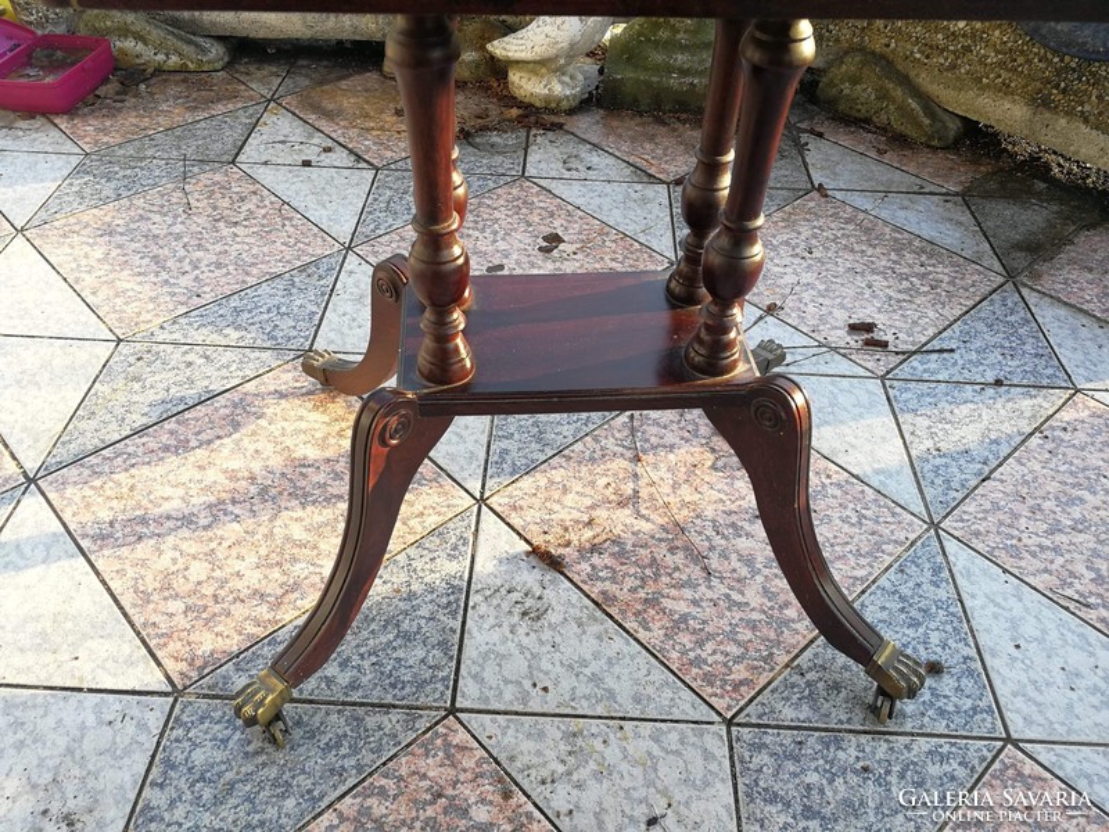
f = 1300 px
Measured end to end, the turned wooden column at (433, 192) is approximately 24.0 centimetres.
The span of the brass claw foot at (893, 678) from edge to edge is 4.4 centimetres.
In real life, the curved sabre leg at (359, 547) is about 26.6 centimetres long.
The segment joining the brass claw foot at (893, 678) and the turned wooden column at (433, 192) has a length of 50.0 centimetres.
The segment joining the curved sabre leg at (359, 547) and the dark wood table leg at (709, 165) has a length of 39.3 centimetres.
Along the camera's viewing axis, the brass claw foot at (893, 678) is 98.1 centimetres out.
